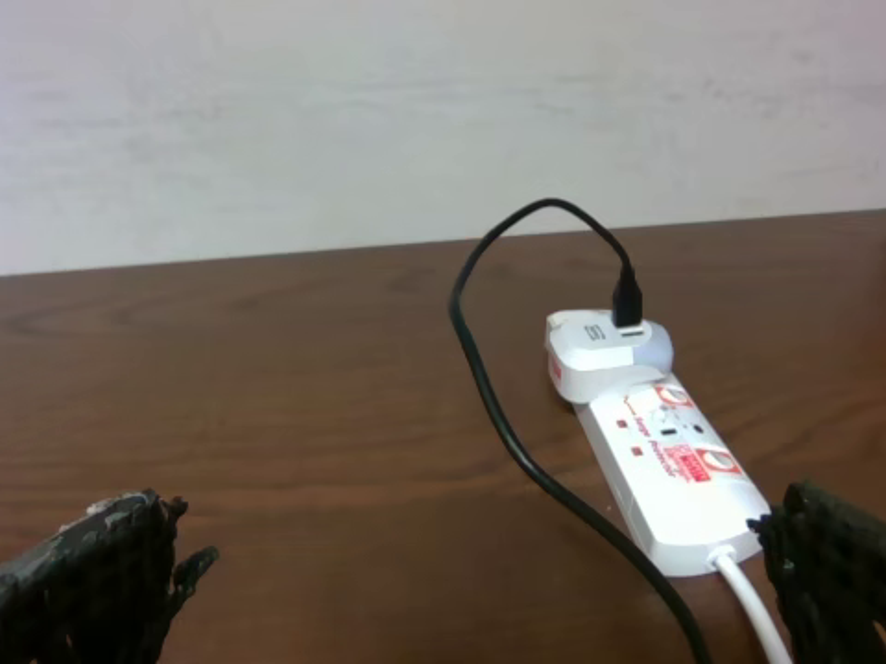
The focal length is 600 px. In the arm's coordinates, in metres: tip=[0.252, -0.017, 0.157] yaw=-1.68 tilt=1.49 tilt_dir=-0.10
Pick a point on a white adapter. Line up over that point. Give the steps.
White adapter: pixel (604, 351)
Spot straight below the gripper: below the image
Offset right in the image ~ 0.075 m
Offset up in the image ~ 0.226 m
Image right, in the arm's axes = (cos(yaw), sin(yaw)) = (cos(-1.68), sin(-1.68)) = (-0.109, -0.994)
Image up, in the arm's axes = (-sin(yaw), cos(yaw)) = (0.994, -0.109)
Move = offset right * image right + offset up * image up = 0.075 * (-0.109, -0.994) + 0.226 * (0.994, -0.109) = (0.216, -0.099) m
Target = tip + move = (0.252, -0.017) + (0.216, -0.099) = (0.468, -0.116) m
Length of the move = sqrt(0.216**2 + (-0.099)**2) = 0.238 m
Lined up already (within 0.02 m)? 0.238 >= 0.02, so no
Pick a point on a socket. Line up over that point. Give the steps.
Socket: pixel (659, 463)
Spot straight below the gripper: below the image
Offset right in the image ~ 0.090 m
Offset up in the image ~ 0.161 m
Image right, in the arm's axes = (cos(yaw), sin(yaw)) = (cos(-1.68), sin(-1.68)) = (-0.109, -0.994)
Image up, in the arm's axes = (-sin(yaw), cos(yaw)) = (0.994, -0.109)
Move = offset right * image right + offset up * image up = 0.090 * (-0.109, -0.994) + 0.161 * (0.994, -0.109) = (0.150, -0.107) m
Target = tip + move = (0.252, -0.017) + (0.150, -0.107) = (0.402, -0.124) m
Length of the move = sqrt(0.150**2 + (-0.107)**2) = 0.184 m
Lined up already (within 0.02 m)? 0.184 >= 0.02, so no
